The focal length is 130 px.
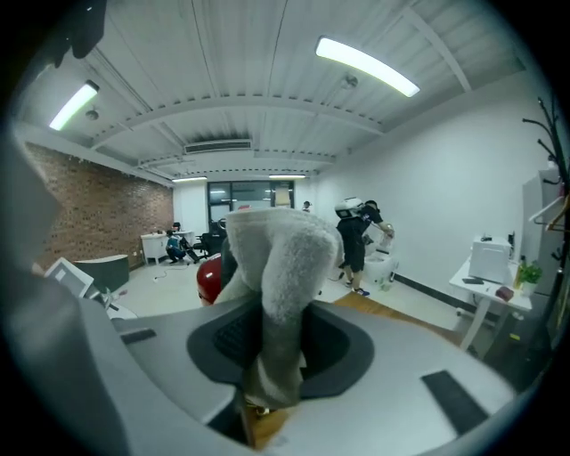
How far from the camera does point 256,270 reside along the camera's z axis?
9.5cm

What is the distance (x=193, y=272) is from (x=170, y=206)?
2988 millimetres

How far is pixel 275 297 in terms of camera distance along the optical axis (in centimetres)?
7.6

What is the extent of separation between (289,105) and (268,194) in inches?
134.70

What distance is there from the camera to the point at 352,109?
166.0 centimetres

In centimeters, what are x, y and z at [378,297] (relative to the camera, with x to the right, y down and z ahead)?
(138.6, 105.0, 158.2)

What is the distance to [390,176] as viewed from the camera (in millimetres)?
1976

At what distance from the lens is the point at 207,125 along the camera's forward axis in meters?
1.958

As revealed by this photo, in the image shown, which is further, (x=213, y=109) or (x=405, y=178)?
(x=405, y=178)

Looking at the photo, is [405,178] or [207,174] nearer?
[405,178]

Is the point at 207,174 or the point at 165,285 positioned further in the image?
the point at 207,174

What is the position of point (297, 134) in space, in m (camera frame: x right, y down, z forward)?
(0.289, -1.966, 2.580)

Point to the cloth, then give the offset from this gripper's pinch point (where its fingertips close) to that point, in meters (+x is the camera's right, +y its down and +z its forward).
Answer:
(277, 258), offset (0.003, -0.033, -0.024)

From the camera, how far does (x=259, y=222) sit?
0.309ft

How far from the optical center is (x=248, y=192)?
15.512ft

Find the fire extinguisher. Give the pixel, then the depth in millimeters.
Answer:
(207, 279), 141 millimeters

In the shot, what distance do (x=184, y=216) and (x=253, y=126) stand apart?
3.874 m

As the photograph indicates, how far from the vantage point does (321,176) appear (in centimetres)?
440.5

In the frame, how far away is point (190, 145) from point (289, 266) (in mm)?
3279
